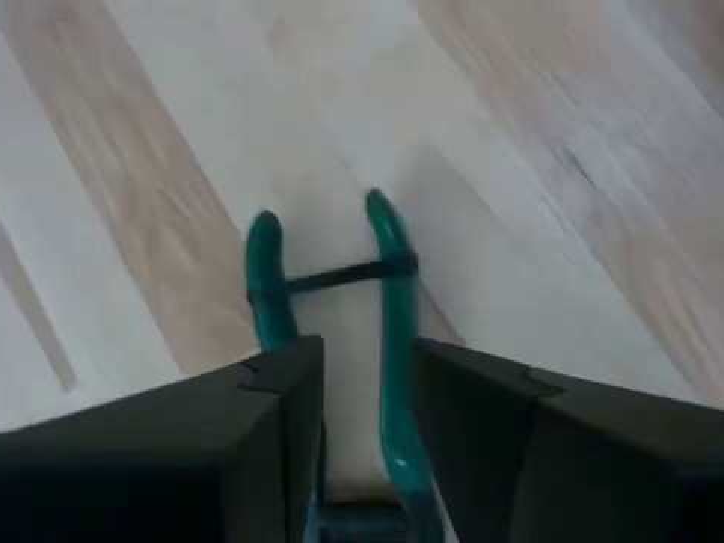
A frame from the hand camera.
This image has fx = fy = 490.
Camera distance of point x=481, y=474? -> Maybe 2.9 in.
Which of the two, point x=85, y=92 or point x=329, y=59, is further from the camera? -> Point x=85, y=92 is deeper.
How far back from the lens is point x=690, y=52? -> Around 5.2 in.
